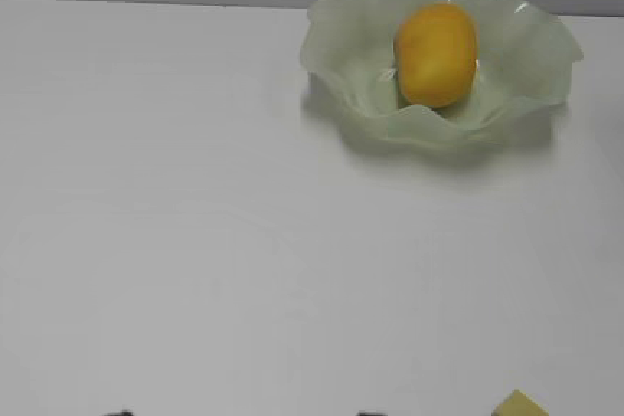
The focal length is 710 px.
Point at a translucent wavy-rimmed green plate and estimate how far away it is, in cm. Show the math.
Location: (529, 52)
Opposite edges: (306, 39), (569, 82)
Size in pixels = √((569 - 306)² + (82 - 39)²) = 266 px
Physical size ≈ 19.6 cm
Distance = focal length × physical size / size in pixels = 710 × 19.6 / 266 = 52.3 cm
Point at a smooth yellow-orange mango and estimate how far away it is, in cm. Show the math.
Location: (435, 42)
Opposite edges: (397, 55), (476, 55)
Size in pixels = 476 - 397 = 79 px
Physical size ≈ 6.0 cm
Distance = focal length × physical size / size in pixels = 710 × 6.0 / 79 = 53.9 cm
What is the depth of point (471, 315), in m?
0.441
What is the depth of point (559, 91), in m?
0.514
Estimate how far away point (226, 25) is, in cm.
66.8
